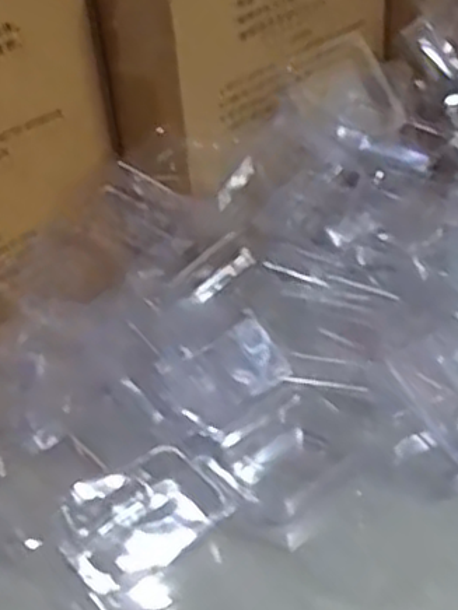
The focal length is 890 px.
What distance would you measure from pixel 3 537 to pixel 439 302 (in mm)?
318

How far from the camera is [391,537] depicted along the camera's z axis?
48.2 cm

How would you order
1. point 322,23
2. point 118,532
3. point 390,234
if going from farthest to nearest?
1. point 322,23
2. point 390,234
3. point 118,532

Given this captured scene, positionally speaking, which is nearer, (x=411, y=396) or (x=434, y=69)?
(x=411, y=396)

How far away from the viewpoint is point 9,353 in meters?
0.576

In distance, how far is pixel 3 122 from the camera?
0.602 meters

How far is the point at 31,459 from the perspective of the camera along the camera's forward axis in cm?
53.9

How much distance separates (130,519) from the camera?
1.634ft

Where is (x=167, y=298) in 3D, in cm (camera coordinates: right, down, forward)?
(-4.1, -0.5, 59.2)

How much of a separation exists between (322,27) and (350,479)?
0.396 metres

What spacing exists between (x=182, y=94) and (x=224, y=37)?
59 mm

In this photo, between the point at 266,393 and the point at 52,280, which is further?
the point at 52,280

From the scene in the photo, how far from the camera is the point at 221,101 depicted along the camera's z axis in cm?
65.9

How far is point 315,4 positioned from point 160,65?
173 millimetres

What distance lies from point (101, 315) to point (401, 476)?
21.9 centimetres

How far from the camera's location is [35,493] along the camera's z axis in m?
0.531

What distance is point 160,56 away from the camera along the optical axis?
610 mm

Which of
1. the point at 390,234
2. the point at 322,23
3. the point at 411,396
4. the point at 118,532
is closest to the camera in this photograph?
the point at 118,532

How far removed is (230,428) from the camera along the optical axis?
0.545 m

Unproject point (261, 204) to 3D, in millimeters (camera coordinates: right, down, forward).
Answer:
(23, -70, 619)

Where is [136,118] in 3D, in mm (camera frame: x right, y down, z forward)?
(-68, -138, 652)

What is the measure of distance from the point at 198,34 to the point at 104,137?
10.7 cm

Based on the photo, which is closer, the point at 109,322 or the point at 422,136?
the point at 109,322
